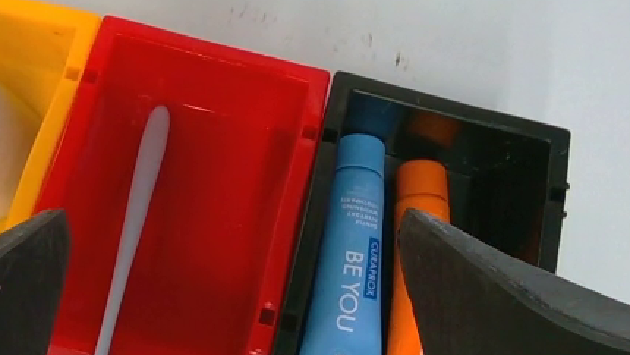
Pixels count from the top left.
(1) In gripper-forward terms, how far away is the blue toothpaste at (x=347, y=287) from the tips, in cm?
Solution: About 5.3 cm.
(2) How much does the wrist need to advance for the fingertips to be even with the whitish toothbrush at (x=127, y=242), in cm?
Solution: About 7.8 cm.
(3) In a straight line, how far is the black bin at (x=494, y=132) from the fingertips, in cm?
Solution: About 19.3 cm.
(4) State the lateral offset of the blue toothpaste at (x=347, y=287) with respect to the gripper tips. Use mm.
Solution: 58 mm to the right.
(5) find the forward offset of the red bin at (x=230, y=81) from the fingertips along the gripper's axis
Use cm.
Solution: About 14.7 cm.
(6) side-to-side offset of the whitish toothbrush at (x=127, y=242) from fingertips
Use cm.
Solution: 5.7 cm to the left.
